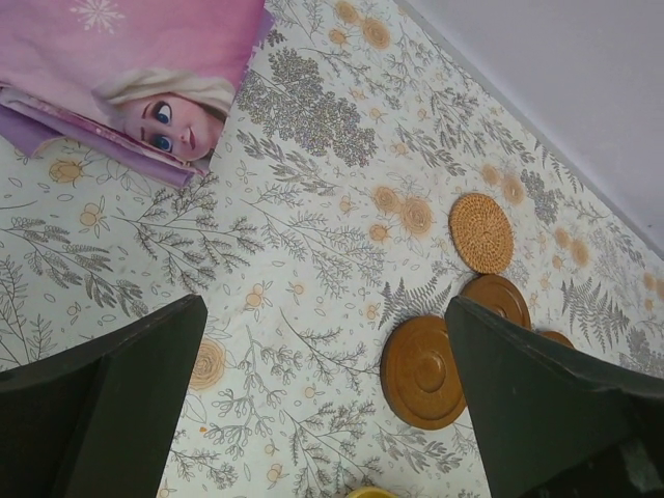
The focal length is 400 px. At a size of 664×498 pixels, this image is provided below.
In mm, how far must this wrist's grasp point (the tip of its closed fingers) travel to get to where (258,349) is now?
203

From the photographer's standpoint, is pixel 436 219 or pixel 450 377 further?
pixel 436 219

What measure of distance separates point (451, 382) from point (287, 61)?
363 mm

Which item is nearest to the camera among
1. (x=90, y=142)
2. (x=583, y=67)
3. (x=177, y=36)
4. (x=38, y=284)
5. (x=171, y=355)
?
(x=171, y=355)

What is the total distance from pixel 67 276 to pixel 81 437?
0.807 feet

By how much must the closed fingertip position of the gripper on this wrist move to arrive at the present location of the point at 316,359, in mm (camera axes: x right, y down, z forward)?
(-12, 74, 206)

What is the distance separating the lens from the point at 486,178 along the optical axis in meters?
0.504

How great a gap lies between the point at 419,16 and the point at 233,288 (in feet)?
1.374

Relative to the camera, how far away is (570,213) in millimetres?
574

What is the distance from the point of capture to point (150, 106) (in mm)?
305

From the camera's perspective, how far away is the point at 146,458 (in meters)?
0.106

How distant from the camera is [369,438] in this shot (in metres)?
0.364

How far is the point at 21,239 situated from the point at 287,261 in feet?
0.638

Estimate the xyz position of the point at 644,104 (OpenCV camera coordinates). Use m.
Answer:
(0.390, -0.189, 0.501)

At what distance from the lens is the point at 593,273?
572 mm

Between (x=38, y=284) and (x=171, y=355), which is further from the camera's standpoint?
(x=38, y=284)

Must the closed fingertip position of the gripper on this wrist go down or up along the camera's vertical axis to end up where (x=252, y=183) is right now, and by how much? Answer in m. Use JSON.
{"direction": "up", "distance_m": 0.082}

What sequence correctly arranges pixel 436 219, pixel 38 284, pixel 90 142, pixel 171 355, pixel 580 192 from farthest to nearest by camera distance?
pixel 580 192
pixel 436 219
pixel 90 142
pixel 38 284
pixel 171 355

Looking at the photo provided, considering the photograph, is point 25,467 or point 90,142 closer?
point 25,467

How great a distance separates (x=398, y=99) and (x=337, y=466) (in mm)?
386

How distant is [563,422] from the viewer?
0.077 m

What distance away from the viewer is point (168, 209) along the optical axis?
1.055ft

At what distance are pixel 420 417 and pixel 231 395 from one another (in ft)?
0.593

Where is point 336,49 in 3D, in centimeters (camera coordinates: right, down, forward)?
(0.2, -22.2, 43.3)

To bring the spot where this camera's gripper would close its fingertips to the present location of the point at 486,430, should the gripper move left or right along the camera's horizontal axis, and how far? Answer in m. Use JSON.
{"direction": "right", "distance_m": 0.048}

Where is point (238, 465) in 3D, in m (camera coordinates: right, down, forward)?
(-0.075, 0.163, 0.309)

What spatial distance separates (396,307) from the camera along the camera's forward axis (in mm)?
405
